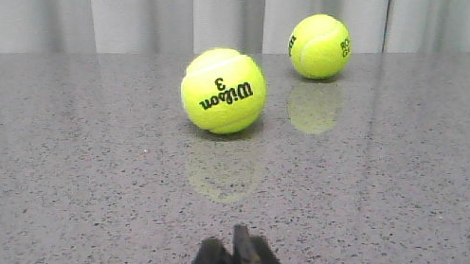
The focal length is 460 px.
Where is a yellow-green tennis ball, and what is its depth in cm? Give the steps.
Location: (223, 89)
Edges: (223, 48), (223, 133)
Apparent span = 133 - 48 = 85 px
Actual span ≈ 7.0 cm
Depth = focal length · actual span / apparent span = 460 · 7.0 / 85 = 37.9 cm
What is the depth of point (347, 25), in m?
0.641
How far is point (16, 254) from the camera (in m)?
0.256
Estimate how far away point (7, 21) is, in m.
0.650
